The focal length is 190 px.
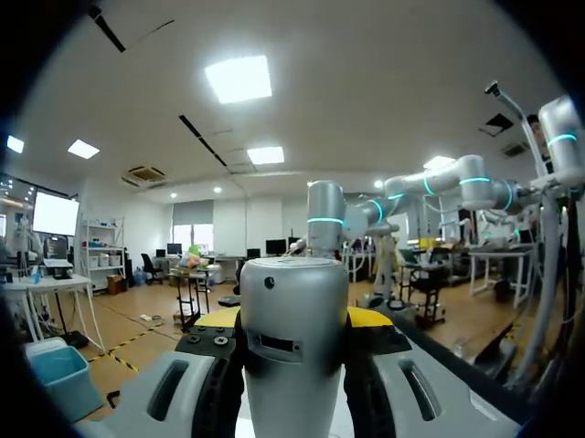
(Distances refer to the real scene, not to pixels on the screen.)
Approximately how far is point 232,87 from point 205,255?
14.762 ft

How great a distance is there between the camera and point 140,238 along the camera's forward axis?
4007 mm

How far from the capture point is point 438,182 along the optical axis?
55.4 centimetres

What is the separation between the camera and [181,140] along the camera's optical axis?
2306mm

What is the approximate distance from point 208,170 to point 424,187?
3.903 meters

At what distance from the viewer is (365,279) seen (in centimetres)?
465.0

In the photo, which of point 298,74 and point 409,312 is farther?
point 409,312

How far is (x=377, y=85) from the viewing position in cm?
156.1

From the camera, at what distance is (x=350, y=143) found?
116.21 inches

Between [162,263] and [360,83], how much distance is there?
593.3cm

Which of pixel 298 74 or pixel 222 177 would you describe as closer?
pixel 298 74

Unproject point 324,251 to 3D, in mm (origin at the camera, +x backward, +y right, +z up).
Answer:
(-491, 71, -65)

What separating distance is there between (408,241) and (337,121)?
4554 mm

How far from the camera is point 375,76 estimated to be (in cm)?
142.7

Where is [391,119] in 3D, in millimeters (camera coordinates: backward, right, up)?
(-2172, 1319, 1483)

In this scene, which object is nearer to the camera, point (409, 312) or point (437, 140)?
point (409, 312)

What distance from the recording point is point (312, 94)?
1799mm
